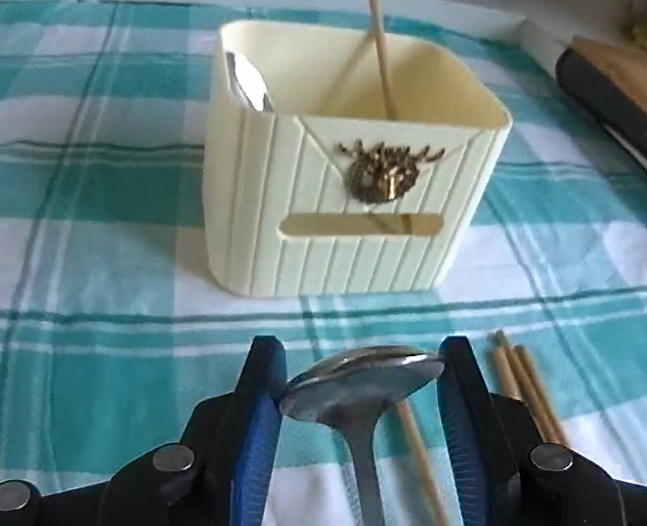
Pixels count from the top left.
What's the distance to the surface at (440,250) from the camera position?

342 mm.

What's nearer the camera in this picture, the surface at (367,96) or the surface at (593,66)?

The surface at (367,96).

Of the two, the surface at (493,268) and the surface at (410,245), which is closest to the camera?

The surface at (410,245).

